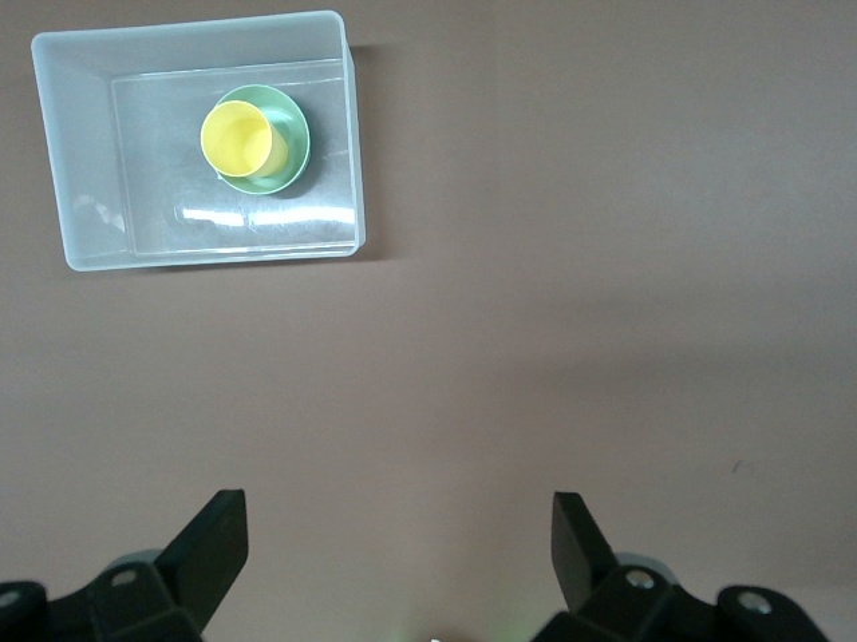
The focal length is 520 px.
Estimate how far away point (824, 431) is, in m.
0.646
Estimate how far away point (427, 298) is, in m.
0.641
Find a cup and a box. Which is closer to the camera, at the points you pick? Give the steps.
Cup: pixel (243, 146), depth ≈ 56.1 cm
Box: pixel (126, 94), depth ≈ 62.0 cm
Comparison: 56.1 < 62.0
Closer to the camera: cup
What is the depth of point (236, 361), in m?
0.663
